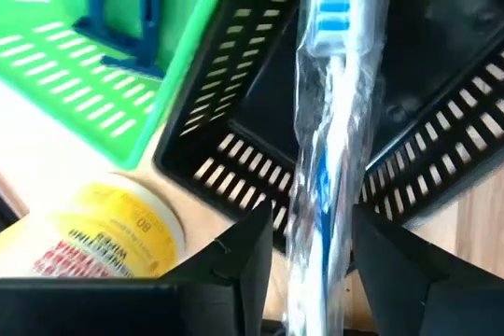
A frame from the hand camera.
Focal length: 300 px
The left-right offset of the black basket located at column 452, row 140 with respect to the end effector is 5.9 cm to the right.
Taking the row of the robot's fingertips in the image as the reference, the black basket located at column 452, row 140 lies above it.
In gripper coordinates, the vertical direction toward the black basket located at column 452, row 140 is up.
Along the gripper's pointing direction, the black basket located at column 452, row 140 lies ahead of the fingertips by 2.5 cm.
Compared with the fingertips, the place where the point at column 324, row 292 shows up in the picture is lower.
